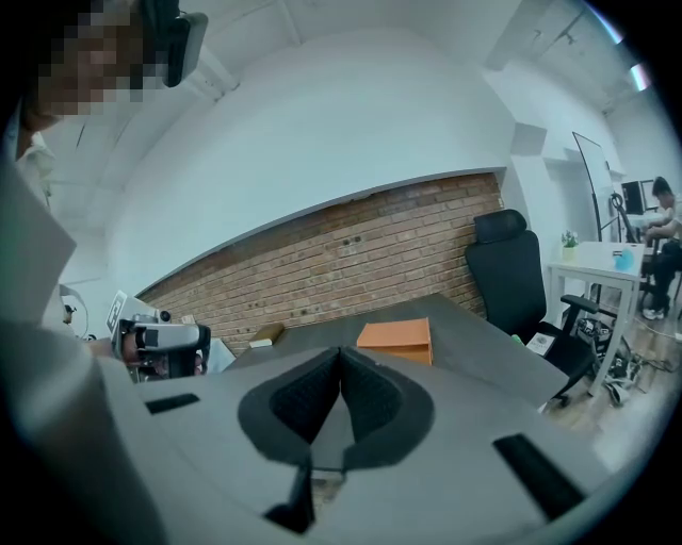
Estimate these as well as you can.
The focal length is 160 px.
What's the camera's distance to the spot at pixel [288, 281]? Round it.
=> It's about 101 centimeters away.
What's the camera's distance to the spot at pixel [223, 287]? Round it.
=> It's about 109 centimeters away.
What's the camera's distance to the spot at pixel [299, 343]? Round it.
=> It's about 79 centimeters away.
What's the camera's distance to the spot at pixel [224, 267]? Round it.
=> It's about 107 centimeters away.
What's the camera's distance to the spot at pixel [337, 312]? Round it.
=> It's about 99 centimeters away.
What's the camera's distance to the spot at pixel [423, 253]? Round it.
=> It's about 88 centimeters away.
